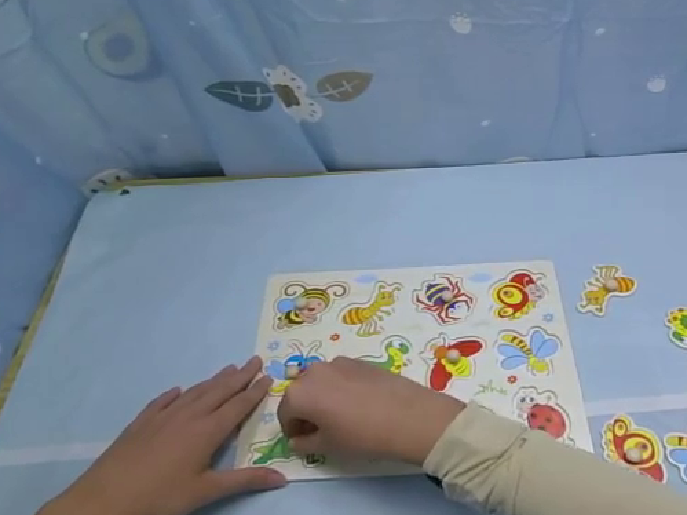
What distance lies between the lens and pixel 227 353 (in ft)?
2.411

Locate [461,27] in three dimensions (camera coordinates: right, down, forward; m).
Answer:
(0.116, -0.255, 0.617)

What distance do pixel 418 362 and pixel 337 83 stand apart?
33.6 centimetres

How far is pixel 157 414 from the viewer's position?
559 mm

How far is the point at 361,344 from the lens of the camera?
2.109 feet

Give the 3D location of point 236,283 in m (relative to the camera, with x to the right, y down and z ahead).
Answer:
(-0.115, 0.029, 0.756)

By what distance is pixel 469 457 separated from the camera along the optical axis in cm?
43.4

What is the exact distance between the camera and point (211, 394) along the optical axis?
586mm

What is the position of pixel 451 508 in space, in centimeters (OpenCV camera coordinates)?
(8.8, 22.0, 54.4)

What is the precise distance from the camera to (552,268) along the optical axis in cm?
66.5

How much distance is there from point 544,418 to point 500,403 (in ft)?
0.133

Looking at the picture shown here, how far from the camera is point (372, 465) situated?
569 mm

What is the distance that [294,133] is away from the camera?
30.02 inches

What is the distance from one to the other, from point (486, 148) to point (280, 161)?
253mm

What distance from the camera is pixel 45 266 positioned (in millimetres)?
743
